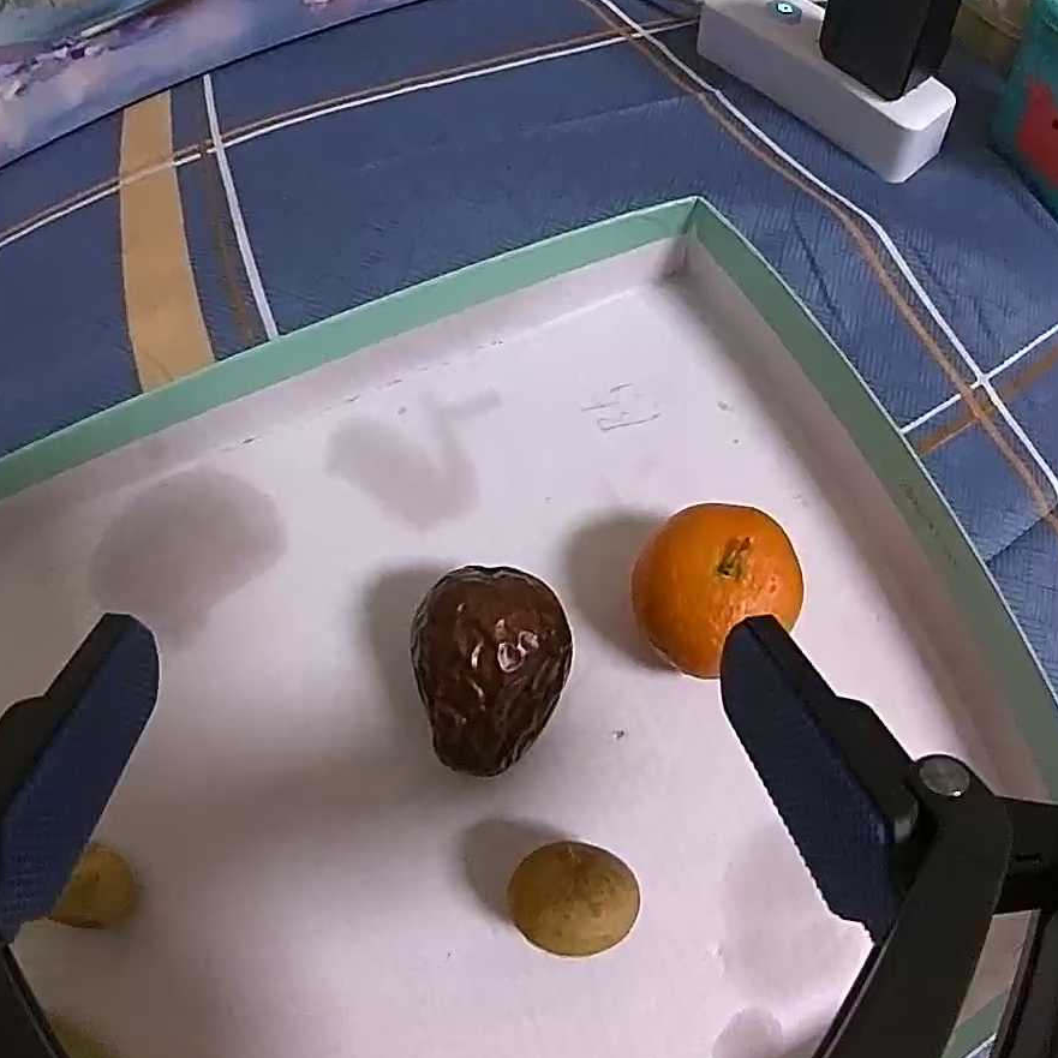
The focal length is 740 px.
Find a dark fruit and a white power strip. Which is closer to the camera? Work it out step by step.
Dark fruit: pixel (486, 632), depth ~ 14.6 cm
White power strip: pixel (760, 30), depth ~ 25.8 cm
Depths: 14.6 < 25.8
Answer: dark fruit
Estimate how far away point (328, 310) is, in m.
0.23
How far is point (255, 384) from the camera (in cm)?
20.1
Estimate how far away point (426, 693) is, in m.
0.15
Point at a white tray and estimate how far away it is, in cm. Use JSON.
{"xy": [320, 979], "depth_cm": 13.3}
